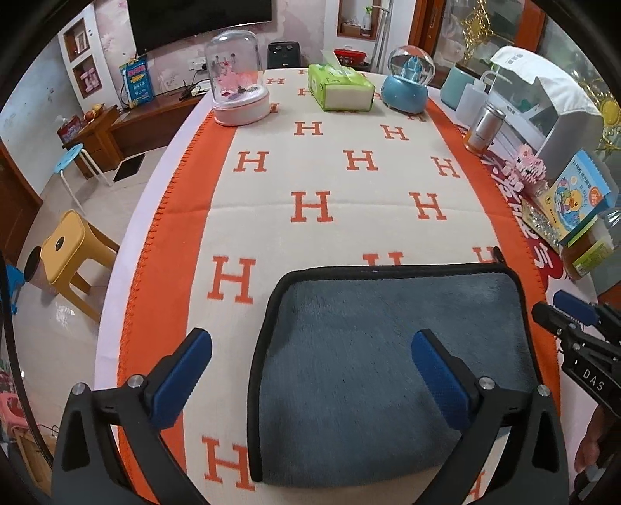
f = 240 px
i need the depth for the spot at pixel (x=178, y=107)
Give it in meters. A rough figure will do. It's 1.22 m away.
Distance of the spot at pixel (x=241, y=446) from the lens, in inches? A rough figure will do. Somewhere near 6 in.
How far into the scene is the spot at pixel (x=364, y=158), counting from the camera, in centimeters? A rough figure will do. 31 cm, roughly.
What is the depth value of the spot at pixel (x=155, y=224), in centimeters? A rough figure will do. The depth is 24 cm.
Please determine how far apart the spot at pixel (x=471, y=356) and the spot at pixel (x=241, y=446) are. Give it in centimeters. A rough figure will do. About 22 cm, straight-line.
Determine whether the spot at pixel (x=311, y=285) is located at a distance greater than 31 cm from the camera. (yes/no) no
